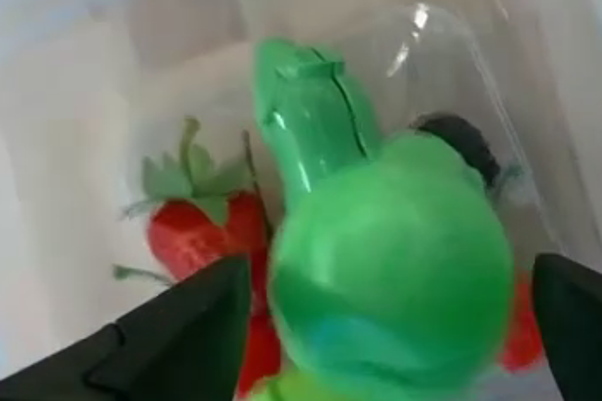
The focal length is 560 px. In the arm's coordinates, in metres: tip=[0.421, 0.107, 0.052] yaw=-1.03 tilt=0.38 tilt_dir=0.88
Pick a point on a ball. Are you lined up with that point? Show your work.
Ball: pixel (393, 276)
Going straight down, the gripper lands at: (405, 282)
Offset right in the picture ≈ -0.003 m
Offset up in the picture ≈ 0.002 m
Picture right, in the arm's axes = (cos(yaw), sin(yaw)) = (cos(-1.03), sin(-1.03)) = (0.515, -0.857)
Picture up, in the arm's axes = (-sin(yaw), cos(yaw)) = (0.857, 0.515)
Move = offset right × picture right + offset up × picture up = -0.003 × (0.515, -0.857) + 0.002 × (0.857, 0.515) = (0.000, 0.004) m
New position = tip + move = (0.421, 0.107) + (0.000, 0.004) = (0.421, 0.111) m
Distance to move = √(0.000² + 0.004²) = 0.004 m
Lined up (within 0.02 m)? 0.004 < 0.02, so yes
